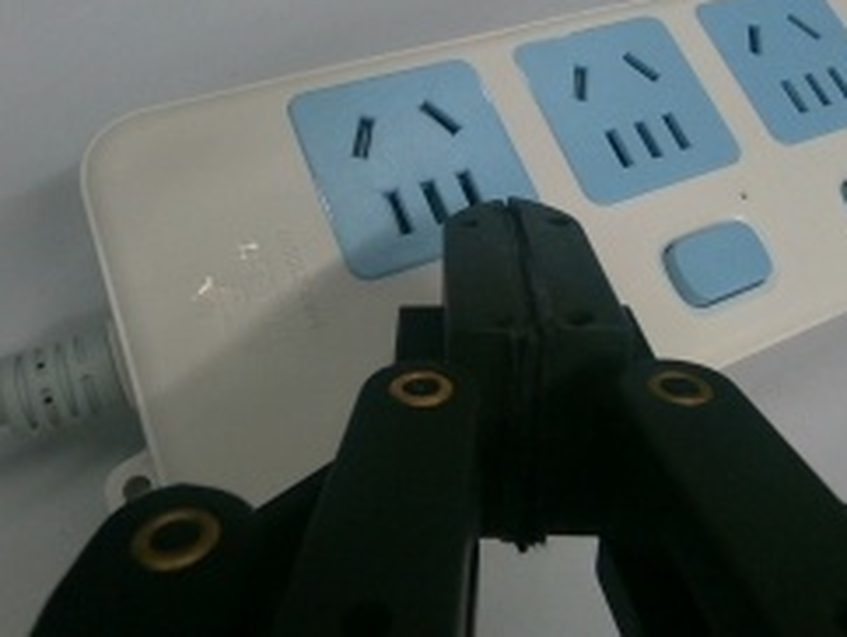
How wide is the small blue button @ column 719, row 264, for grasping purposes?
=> 12 mm.
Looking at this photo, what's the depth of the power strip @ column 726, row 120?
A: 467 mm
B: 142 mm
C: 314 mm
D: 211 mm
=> B: 142 mm
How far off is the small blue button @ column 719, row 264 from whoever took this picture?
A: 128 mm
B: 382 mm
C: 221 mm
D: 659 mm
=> A: 128 mm
